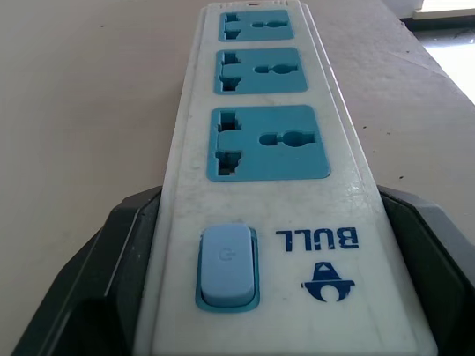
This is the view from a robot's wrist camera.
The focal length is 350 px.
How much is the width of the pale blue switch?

11 millimeters

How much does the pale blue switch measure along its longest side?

18 millimeters

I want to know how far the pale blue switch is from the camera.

72 millimeters

